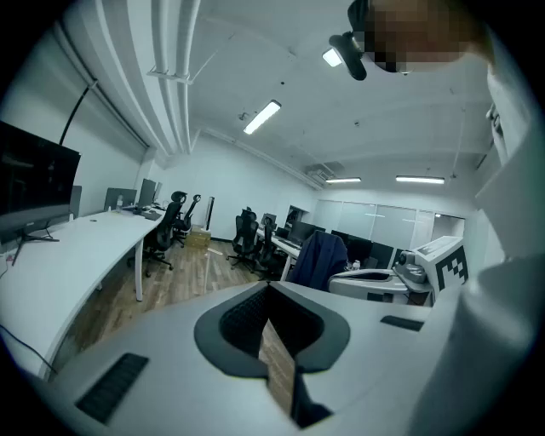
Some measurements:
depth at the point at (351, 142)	2.738 metres
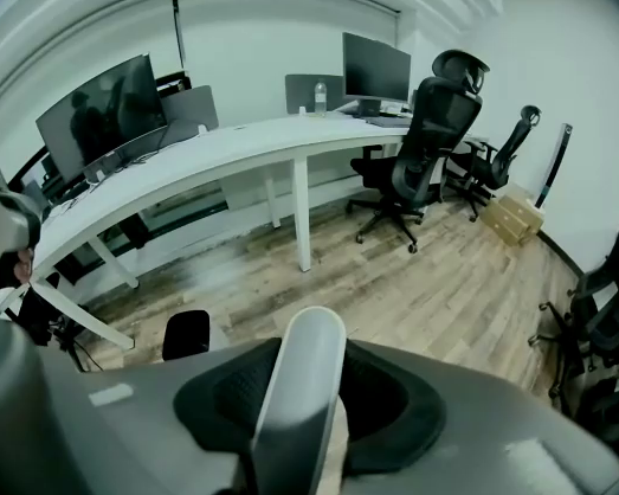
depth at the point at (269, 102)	1.032 metres
